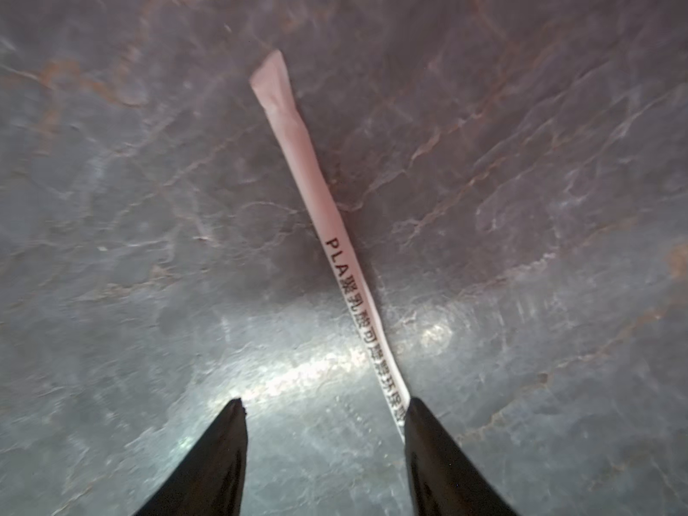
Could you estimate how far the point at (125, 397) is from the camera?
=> Maybe 0.139 metres.
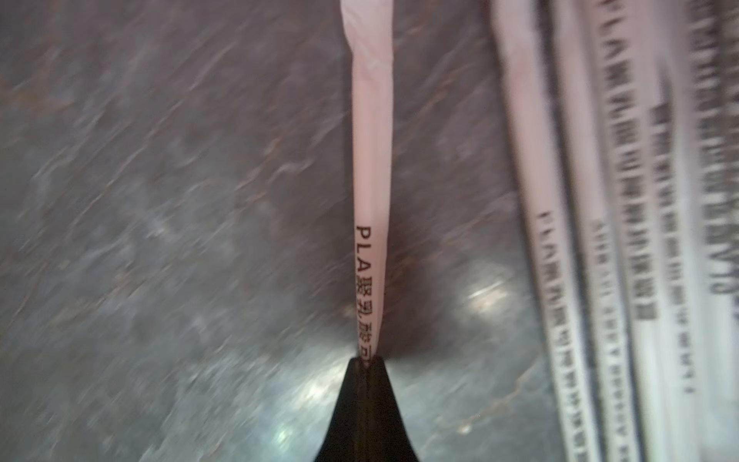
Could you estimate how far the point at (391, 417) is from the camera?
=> Maybe 0.067 metres.
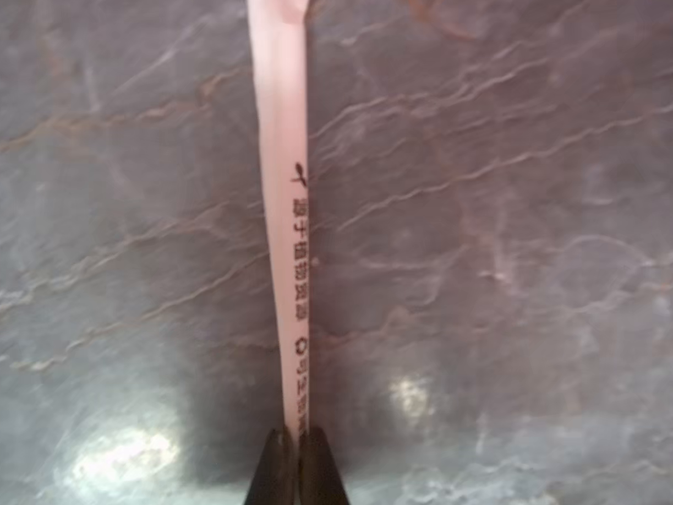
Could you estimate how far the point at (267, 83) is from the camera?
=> Maybe 0.082 metres.
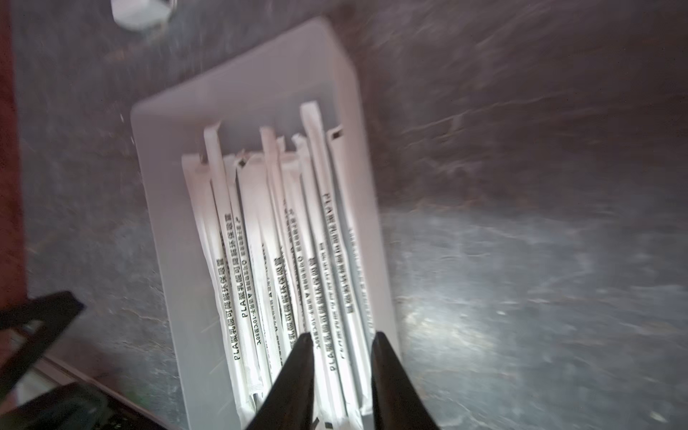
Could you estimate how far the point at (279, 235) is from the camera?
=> Maybe 0.207 metres.
